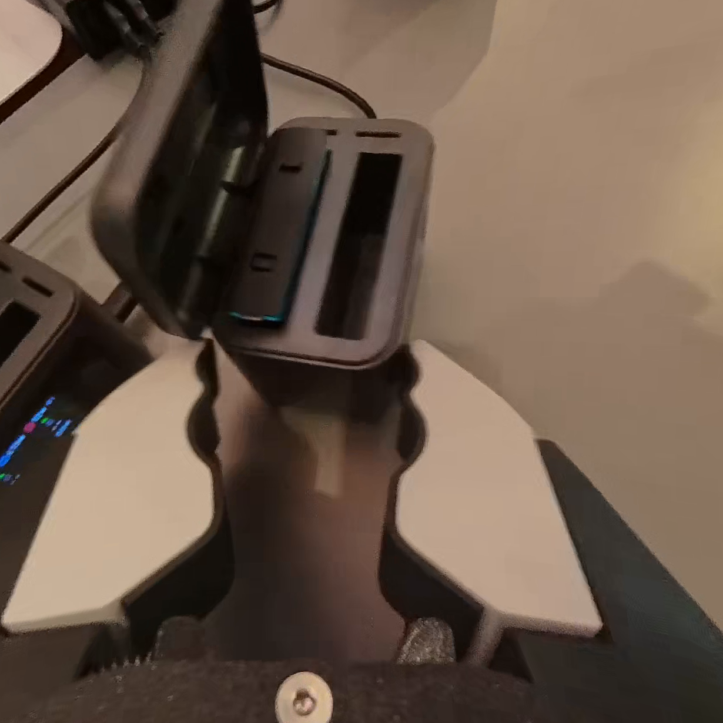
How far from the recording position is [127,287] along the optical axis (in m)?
0.088

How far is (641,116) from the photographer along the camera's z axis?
0.640 ft

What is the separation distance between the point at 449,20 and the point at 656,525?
219 millimetres

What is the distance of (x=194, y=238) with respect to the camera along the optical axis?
106mm

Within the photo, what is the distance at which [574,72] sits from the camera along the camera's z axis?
0.206m

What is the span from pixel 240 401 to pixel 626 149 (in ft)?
0.552

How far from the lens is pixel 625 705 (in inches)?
2.18

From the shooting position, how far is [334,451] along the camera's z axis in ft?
0.492

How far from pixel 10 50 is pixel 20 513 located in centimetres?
28.2

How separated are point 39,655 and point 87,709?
1.2 cm

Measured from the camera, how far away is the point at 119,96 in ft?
0.723

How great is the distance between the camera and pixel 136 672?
0.156ft

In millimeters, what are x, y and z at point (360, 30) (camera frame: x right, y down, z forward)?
(-4, -152, 226)

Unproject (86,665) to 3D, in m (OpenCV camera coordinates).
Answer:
(-0.033, 0.037, 0.052)

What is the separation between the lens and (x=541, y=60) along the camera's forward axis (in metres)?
0.210

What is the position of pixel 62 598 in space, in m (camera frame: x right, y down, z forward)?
(-0.040, 0.031, 0.057)

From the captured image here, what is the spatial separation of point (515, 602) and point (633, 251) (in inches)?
5.72
